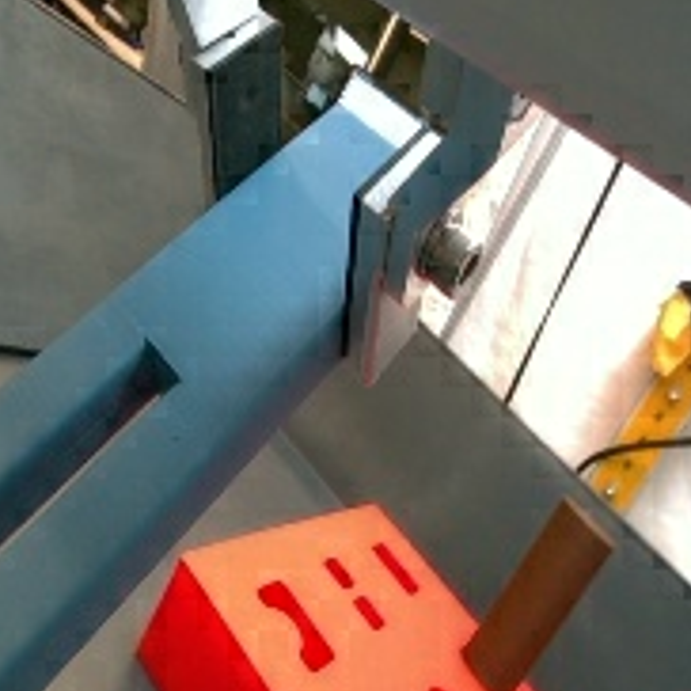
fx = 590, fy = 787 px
- Who is nearer to the camera, point (354, 279) or point (480, 677)?
= point (354, 279)
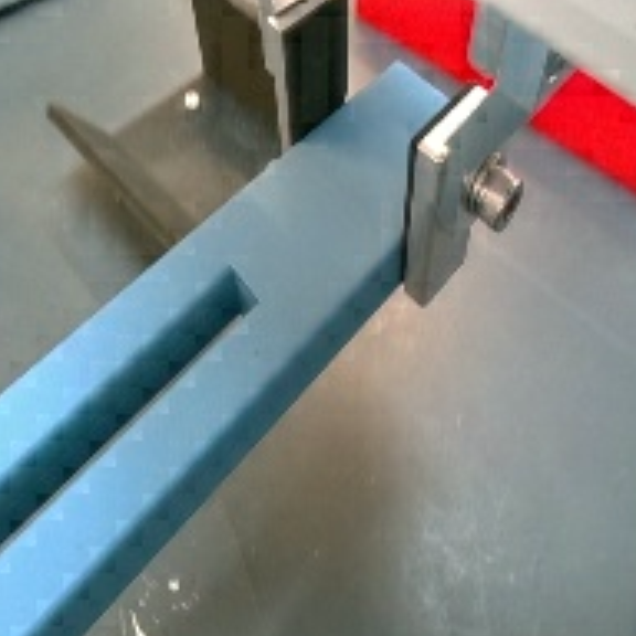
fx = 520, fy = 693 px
- Who is nearer to the camera, point (597, 571) or point (107, 485)?
= point (107, 485)
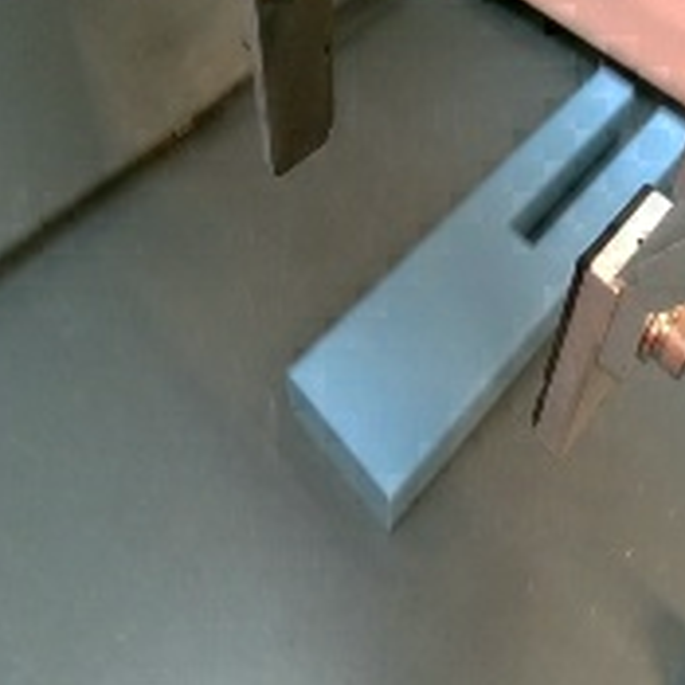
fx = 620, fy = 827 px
- Who is nearer to the camera, point (487, 221) or point (632, 585)?
= point (632, 585)
